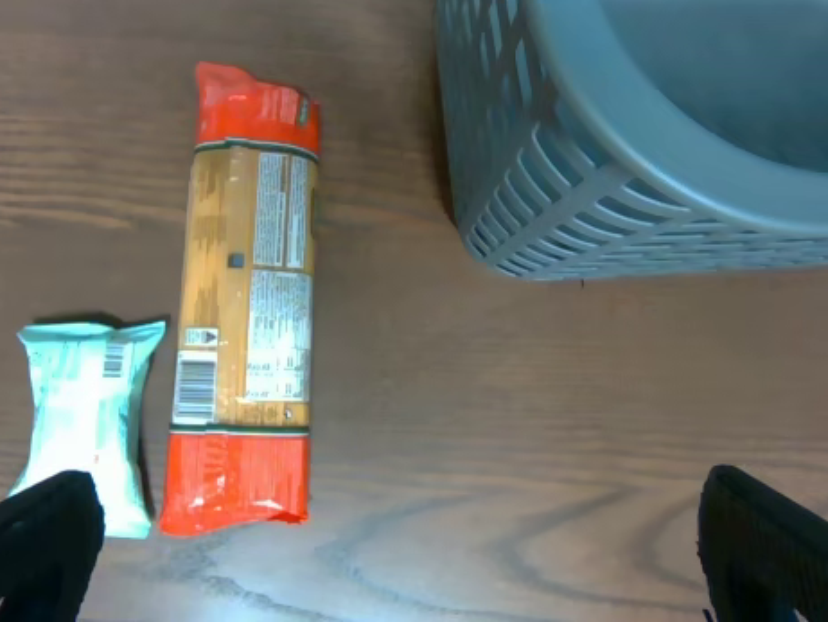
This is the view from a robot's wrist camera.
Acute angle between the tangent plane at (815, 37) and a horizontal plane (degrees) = 7
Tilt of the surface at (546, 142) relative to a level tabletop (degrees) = 84
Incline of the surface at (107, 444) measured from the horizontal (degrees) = 13
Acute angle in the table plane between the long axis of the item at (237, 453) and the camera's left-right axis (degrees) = 89
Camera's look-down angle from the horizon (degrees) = 76
